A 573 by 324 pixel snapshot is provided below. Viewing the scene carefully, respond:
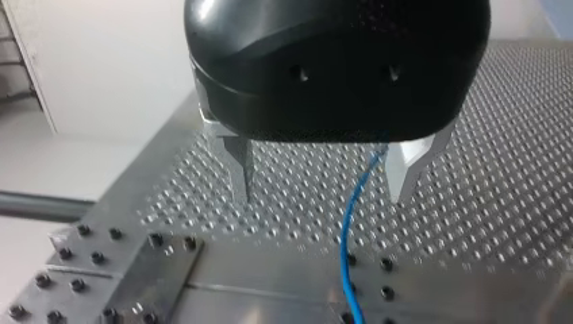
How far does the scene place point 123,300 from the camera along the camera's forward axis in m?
0.312

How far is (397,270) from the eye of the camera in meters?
0.343

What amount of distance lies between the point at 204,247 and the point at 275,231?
0.065 metres

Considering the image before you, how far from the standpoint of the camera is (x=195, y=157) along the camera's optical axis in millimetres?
481

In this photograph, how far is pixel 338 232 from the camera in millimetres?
379

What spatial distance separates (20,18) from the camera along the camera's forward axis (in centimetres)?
149.9

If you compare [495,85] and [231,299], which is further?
[495,85]

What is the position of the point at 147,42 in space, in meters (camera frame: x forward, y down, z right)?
(1.483, -0.477, -0.515)

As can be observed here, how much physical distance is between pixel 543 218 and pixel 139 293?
1.223ft

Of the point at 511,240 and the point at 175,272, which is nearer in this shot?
the point at 175,272

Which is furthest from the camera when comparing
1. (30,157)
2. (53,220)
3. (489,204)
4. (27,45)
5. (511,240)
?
(30,157)

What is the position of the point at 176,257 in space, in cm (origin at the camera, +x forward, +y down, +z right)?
(34.8, 7.0, -9.7)

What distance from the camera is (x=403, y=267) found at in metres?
0.346

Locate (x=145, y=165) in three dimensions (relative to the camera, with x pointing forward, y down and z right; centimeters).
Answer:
(46.8, -1.1, -16.6)

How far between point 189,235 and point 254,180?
10.1cm

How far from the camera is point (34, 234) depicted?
1.366 m

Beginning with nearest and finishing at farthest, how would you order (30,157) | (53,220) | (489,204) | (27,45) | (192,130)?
(489,204)
(53,220)
(192,130)
(27,45)
(30,157)

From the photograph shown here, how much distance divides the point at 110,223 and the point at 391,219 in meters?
0.267

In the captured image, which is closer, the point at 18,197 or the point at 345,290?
the point at 345,290

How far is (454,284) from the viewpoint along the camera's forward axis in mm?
332

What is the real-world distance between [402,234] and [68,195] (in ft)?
4.735

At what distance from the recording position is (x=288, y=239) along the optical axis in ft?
1.221

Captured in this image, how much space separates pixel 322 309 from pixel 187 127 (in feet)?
1.060
